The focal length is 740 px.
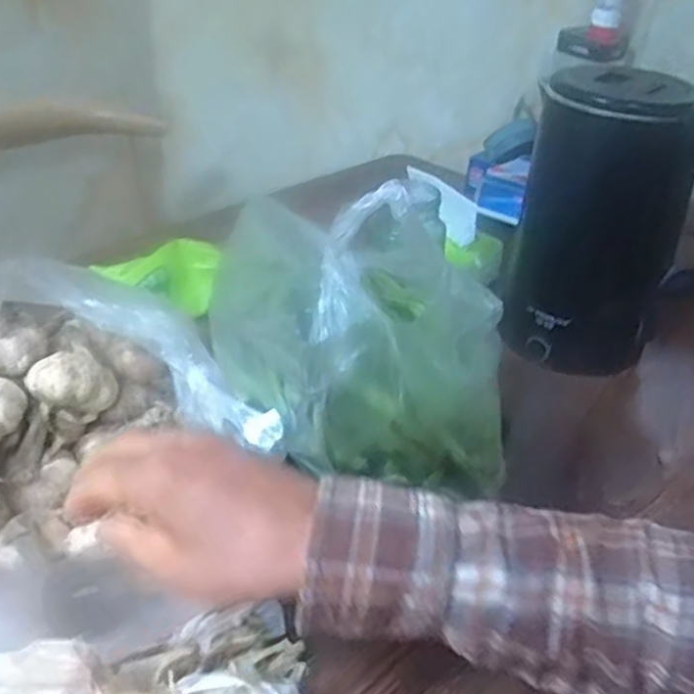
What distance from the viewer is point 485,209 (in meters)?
0.878

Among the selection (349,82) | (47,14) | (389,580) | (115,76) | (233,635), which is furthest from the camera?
(115,76)

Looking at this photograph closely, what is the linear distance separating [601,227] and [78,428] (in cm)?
45.3

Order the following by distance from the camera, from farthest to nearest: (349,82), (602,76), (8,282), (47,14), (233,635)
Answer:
(47,14) → (349,82) → (602,76) → (8,282) → (233,635)

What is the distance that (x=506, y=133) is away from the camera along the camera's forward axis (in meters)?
0.956

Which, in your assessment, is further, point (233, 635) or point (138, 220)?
point (138, 220)

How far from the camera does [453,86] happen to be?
106.5 centimetres

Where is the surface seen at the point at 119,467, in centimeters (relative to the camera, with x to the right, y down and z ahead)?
(-9.8, 5.2, 32.4)

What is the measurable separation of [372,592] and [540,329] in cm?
41.9

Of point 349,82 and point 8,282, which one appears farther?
point 349,82

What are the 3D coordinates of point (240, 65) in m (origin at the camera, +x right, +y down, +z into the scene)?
(-0.191, -0.506, 1.323)

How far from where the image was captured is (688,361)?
69.3cm

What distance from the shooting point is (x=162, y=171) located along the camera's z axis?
1.558 m

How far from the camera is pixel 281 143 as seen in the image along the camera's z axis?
1346 millimetres

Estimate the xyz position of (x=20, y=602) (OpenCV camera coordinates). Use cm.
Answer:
(-19.0, 14.8, 44.1)

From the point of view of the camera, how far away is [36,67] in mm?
1347

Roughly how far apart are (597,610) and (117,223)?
4.579ft

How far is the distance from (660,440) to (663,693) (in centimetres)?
32.6

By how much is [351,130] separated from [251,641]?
3.218 feet

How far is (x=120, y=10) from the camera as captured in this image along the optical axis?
4.644 feet

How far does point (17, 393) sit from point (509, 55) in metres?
0.773

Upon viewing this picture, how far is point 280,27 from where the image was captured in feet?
4.029

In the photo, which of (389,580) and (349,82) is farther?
(349,82)
